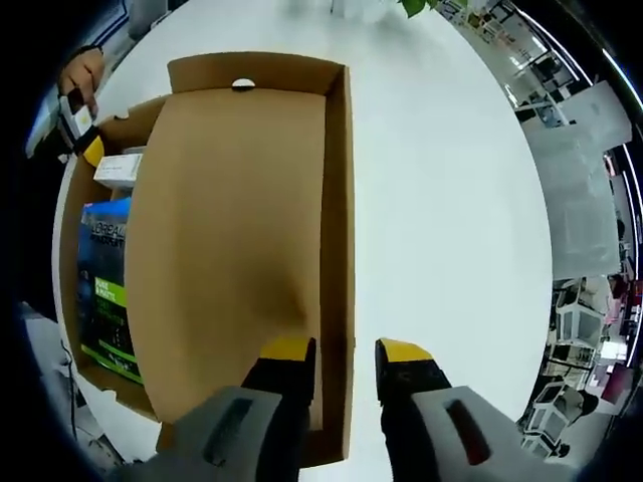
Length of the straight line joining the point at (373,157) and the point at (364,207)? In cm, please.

7 cm

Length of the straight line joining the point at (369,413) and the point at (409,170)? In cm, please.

32 cm

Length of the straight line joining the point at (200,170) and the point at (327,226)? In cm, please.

10 cm

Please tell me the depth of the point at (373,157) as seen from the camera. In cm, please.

24 cm

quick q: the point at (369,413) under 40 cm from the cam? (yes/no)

Yes

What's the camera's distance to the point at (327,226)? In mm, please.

137 mm

